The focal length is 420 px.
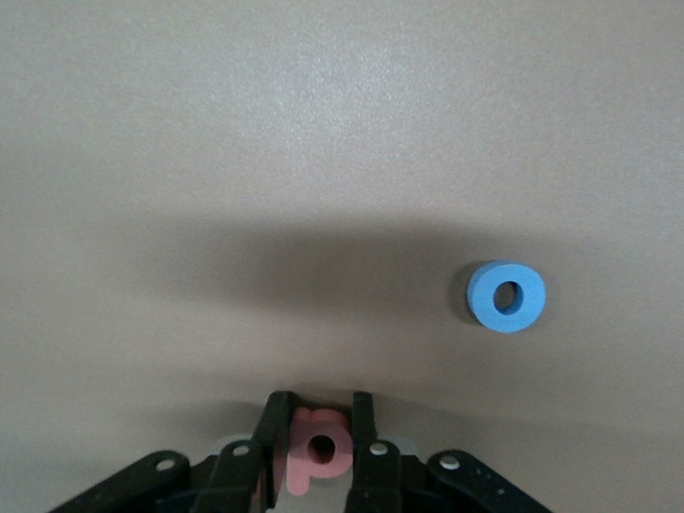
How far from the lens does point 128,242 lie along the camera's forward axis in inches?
5.75

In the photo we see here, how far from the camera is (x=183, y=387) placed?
0.156 metres

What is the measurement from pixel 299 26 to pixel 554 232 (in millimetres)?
110

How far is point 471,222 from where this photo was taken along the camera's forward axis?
143mm

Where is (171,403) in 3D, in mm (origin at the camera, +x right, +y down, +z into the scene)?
(-66, 54, 157)

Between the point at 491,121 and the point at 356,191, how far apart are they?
0.165 ft

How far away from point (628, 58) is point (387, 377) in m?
0.134

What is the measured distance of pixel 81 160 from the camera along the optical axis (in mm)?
141

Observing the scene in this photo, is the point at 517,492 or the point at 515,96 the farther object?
the point at 515,96

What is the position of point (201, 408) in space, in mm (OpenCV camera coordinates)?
(-55, 56, 157)

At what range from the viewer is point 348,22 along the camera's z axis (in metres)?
0.132

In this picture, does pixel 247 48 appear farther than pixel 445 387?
No

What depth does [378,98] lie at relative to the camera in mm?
136

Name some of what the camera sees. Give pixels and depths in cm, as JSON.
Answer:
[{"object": "pink letter", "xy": [317, 454], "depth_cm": 15.4}]

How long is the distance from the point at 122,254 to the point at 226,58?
7.7cm

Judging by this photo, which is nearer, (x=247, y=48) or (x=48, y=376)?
(x=247, y=48)

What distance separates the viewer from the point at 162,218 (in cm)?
14.4

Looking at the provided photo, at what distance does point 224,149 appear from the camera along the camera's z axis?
0.140m
